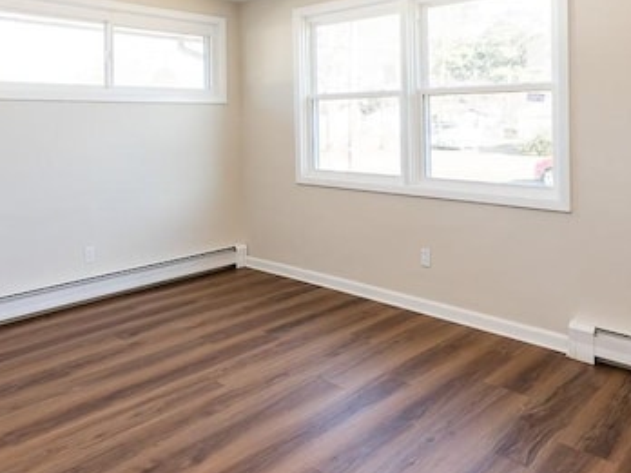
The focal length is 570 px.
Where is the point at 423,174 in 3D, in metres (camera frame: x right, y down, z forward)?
(0.77, -0.45, 4.09)

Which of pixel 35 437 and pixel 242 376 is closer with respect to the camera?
pixel 35 437

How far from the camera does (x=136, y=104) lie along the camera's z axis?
14.4ft

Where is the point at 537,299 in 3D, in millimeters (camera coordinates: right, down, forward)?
(1341, 374, 3562)

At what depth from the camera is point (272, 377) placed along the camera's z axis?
309cm

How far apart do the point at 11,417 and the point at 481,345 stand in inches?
102

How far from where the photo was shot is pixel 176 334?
12.1 feet

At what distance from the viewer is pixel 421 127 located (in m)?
4.02

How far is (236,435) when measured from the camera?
253 cm

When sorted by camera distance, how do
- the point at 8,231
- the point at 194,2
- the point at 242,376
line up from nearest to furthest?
the point at 242,376, the point at 8,231, the point at 194,2

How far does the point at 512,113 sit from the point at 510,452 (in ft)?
6.77

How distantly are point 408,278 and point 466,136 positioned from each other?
1093 mm

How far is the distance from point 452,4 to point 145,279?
10.3 feet

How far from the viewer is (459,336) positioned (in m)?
3.71

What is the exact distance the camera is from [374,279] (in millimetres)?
4418

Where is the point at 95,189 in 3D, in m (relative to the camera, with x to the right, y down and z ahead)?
(-1.68, -0.36, 4.23)

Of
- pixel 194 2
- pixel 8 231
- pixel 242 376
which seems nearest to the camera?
pixel 242 376

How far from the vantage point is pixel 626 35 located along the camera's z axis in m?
3.02

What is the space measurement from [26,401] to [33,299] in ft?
4.50

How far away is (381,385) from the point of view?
303 centimetres

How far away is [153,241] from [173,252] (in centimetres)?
22

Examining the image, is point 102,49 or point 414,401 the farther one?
point 102,49

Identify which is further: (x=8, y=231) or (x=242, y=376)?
(x=8, y=231)
